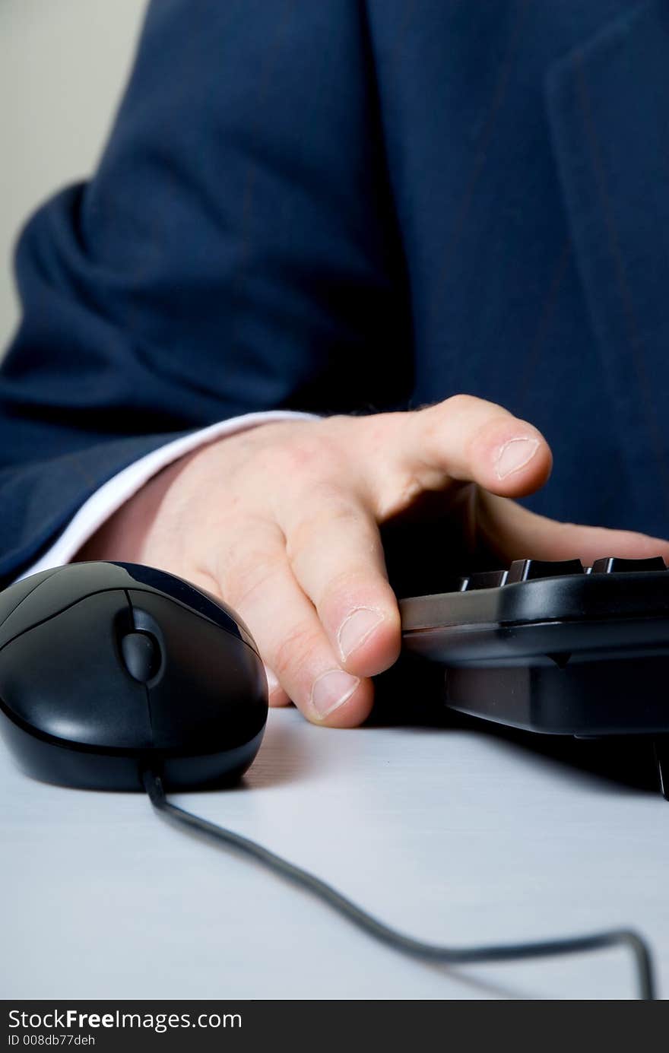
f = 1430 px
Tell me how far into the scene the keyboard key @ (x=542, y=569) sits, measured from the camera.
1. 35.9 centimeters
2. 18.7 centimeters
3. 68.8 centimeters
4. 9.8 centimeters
1.
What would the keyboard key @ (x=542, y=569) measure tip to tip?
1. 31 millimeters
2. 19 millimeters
2.
